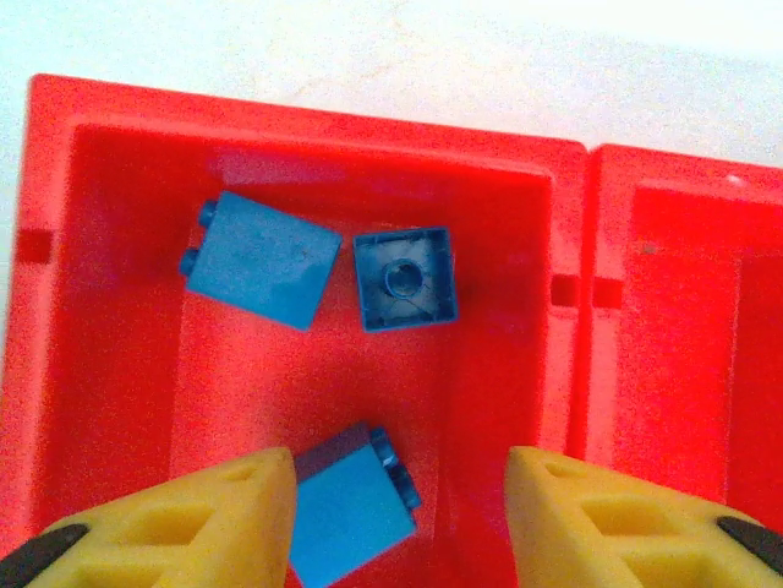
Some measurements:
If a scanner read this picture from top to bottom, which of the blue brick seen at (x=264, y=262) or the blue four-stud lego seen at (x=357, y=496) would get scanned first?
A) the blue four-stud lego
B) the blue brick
B
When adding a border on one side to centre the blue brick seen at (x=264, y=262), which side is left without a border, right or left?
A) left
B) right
B
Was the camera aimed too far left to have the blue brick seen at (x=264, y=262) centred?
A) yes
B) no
B
